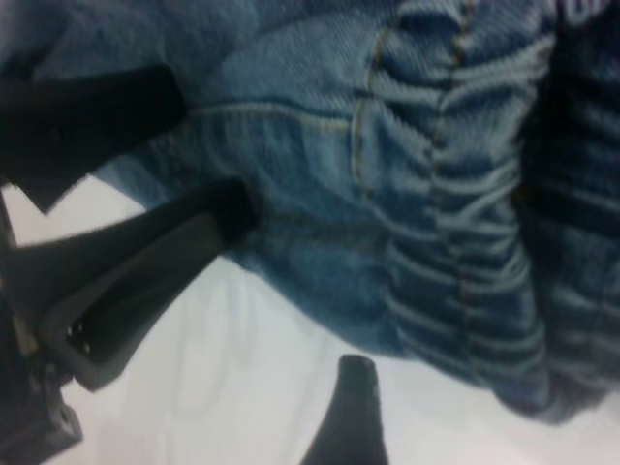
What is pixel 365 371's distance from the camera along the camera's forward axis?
0.116 m

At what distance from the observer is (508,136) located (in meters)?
0.107

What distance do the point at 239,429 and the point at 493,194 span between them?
24.1cm

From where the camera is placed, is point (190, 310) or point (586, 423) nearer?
point (586, 423)

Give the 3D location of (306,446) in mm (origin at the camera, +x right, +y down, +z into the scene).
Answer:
(1, 96, 271)

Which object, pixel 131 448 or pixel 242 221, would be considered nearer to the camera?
pixel 242 221

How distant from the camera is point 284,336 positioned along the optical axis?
0.264 m

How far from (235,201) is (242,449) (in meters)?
0.185

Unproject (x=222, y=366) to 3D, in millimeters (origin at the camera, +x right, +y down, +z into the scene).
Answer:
(-44, 68, 313)

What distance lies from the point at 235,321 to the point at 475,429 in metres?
0.134

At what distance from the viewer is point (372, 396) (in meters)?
0.106

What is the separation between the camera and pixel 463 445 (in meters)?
0.201

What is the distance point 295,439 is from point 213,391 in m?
0.070

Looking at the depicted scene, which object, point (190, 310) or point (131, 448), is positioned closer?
point (190, 310)

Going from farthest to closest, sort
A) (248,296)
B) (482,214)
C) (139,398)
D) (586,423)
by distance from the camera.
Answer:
1. (139,398)
2. (248,296)
3. (586,423)
4. (482,214)

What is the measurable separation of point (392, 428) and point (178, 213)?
120mm

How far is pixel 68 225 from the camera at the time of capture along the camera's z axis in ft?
1.455

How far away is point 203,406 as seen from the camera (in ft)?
1.116

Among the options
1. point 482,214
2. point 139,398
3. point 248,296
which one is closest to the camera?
point 482,214

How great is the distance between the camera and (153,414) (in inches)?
15.71

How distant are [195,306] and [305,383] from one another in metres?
0.091

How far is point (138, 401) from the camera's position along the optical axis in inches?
16.37

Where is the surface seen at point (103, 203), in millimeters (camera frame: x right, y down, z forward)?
(-133, -22, 390)
